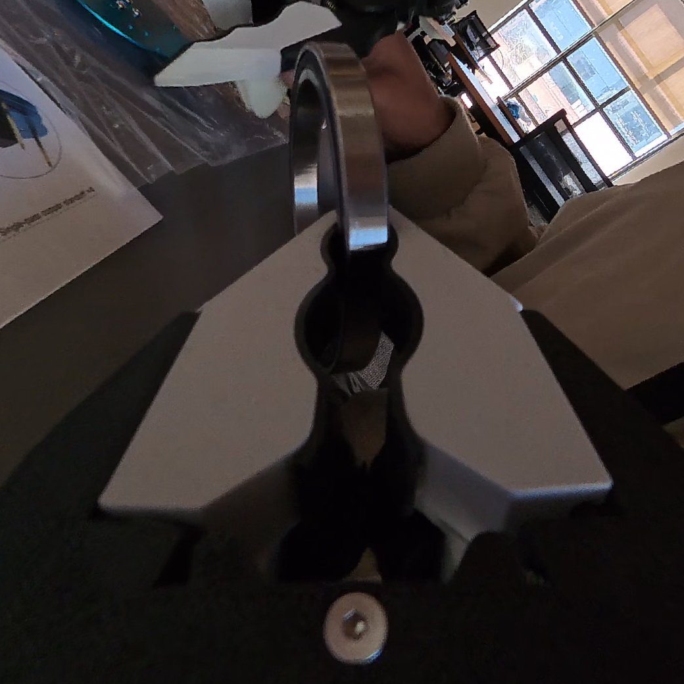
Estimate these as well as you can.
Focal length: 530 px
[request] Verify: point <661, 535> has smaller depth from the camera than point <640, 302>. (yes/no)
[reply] yes
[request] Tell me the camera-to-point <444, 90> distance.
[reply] 348.0 centimetres
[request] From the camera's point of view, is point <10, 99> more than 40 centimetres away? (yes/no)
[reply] no
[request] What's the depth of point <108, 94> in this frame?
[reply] 22.6 centimetres
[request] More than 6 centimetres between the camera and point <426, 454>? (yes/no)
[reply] yes
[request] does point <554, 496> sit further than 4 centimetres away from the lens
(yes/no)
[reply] yes
